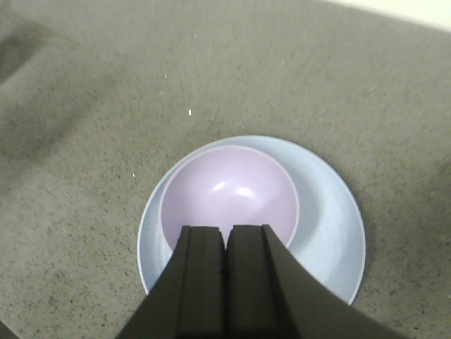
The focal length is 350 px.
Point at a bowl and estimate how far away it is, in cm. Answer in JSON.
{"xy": [229, 185], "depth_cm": 38.4}
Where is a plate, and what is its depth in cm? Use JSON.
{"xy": [328, 244], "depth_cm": 35.3}
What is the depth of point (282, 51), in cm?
51.9
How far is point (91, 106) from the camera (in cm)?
50.1
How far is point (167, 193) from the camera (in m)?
0.345
